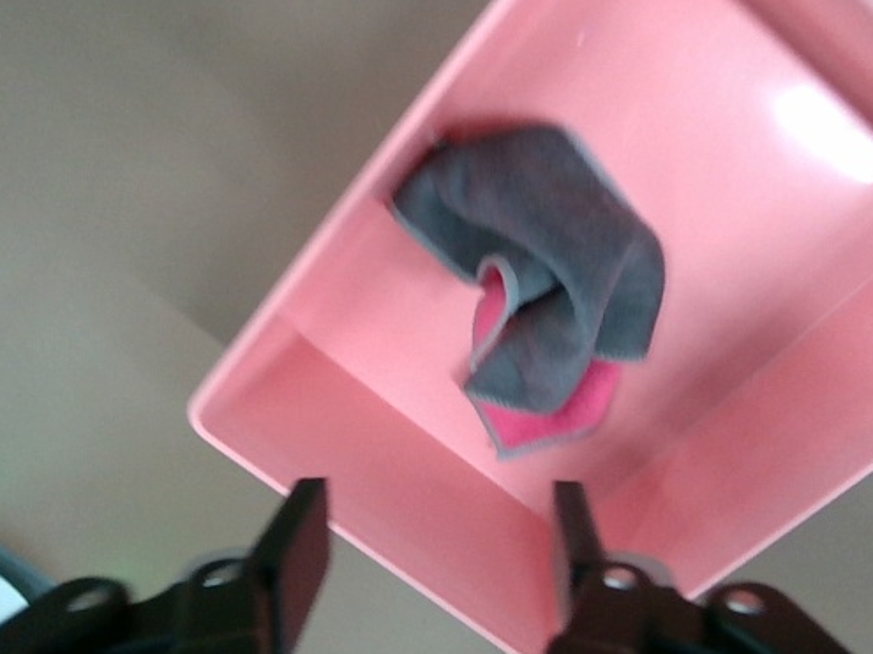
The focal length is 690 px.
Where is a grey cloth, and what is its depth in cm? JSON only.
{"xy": [517, 203], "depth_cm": 32.1}
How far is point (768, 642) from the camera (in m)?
0.097
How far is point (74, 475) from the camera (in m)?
0.478
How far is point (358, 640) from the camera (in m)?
0.504
